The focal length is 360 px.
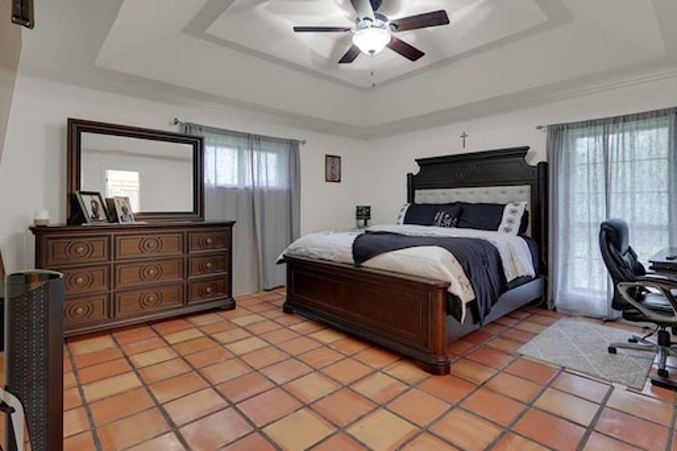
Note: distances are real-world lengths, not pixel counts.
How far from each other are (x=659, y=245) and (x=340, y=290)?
301cm

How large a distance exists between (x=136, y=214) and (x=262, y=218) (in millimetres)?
1469

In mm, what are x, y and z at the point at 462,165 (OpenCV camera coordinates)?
(1715, -827, 4731)

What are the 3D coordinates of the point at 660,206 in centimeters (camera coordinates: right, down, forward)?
(301, -18, 308)

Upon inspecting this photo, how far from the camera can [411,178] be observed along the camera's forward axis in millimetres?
5395

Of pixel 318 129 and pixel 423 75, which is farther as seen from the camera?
pixel 318 129

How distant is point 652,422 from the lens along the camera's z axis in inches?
72.4

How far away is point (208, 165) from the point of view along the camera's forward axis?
4.51 meters

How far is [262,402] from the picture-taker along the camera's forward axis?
223 cm

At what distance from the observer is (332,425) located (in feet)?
6.49

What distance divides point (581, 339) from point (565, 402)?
3.85 ft

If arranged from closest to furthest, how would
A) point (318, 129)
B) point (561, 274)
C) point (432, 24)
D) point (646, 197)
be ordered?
point (432, 24) → point (646, 197) → point (561, 274) → point (318, 129)

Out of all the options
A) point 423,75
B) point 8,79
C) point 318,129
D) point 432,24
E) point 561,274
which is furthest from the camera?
point 318,129

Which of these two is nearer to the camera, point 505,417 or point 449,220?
point 505,417

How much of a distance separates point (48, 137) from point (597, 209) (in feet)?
17.9

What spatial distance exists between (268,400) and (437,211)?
3.17 meters

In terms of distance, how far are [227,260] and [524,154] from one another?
12.1ft

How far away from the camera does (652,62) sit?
290cm

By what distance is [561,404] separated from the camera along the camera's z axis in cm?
205

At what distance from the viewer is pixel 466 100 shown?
167 inches

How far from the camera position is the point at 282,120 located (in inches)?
200

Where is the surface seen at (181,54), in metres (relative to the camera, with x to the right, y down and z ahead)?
(-1.60, -1.76, 3.74)

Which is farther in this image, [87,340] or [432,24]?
[87,340]
